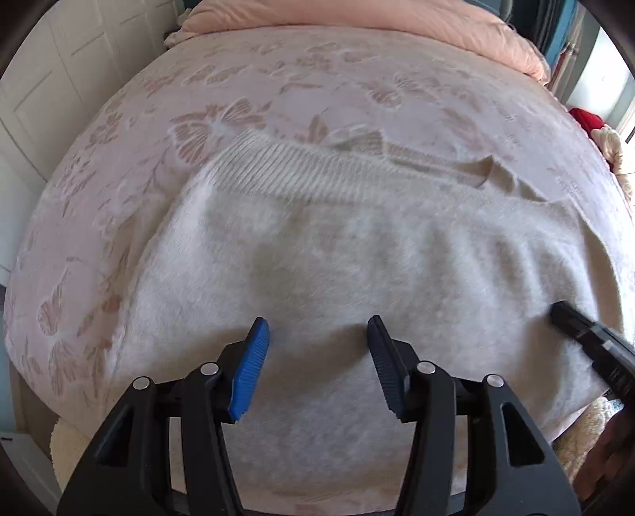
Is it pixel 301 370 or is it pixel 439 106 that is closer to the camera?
pixel 301 370

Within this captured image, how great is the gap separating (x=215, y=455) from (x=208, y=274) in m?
0.112

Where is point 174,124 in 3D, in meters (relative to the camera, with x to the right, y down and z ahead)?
(-0.192, -0.180, 0.251)

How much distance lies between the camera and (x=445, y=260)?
13.8 centimetres

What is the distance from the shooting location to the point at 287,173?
17.2cm

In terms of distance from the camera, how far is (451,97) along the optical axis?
0.307 meters

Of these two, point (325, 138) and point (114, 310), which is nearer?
point (114, 310)

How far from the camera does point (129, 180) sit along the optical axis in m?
0.207

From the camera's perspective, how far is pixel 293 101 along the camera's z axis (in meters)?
0.269

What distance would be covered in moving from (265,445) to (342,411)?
44 millimetres

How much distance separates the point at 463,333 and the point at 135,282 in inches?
7.77

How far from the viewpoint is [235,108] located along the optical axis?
0.264m

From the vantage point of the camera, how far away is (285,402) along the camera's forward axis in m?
0.108

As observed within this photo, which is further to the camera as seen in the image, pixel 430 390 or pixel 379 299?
pixel 379 299

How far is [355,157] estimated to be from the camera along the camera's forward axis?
7.58 inches

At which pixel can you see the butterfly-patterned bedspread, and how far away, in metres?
[317,79], 0.299 metres

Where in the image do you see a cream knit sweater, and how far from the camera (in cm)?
(337, 246), 14.1 cm

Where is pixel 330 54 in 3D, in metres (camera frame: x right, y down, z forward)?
(0.028, -0.399, 0.358)

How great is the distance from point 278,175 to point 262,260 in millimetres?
68

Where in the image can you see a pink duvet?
(357, 15)
